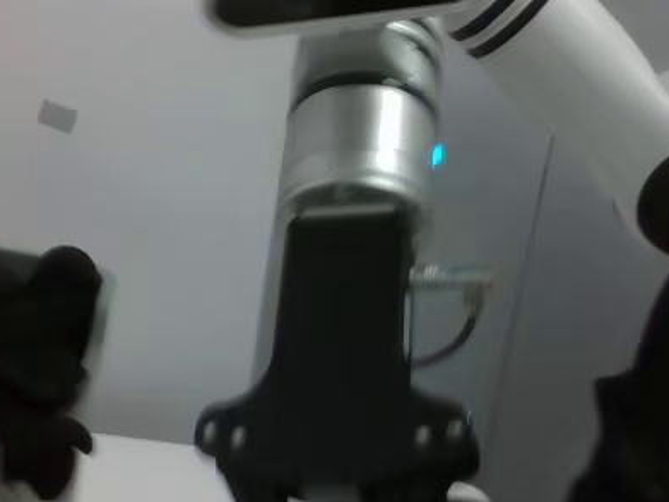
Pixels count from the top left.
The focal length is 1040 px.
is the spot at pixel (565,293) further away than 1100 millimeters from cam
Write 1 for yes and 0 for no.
1

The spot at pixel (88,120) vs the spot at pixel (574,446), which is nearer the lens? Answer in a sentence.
From the camera's viewpoint, the closer of the spot at pixel (88,120) and the spot at pixel (574,446) is the spot at pixel (88,120).

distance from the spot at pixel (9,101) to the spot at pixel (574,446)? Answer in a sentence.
The 3D distance between the spot at pixel (9,101) and the spot at pixel (574,446) comes to 1075 millimeters.

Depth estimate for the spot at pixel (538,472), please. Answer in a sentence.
The estimated depth of the spot at pixel (538,472) from the camera is 1619 millimeters.

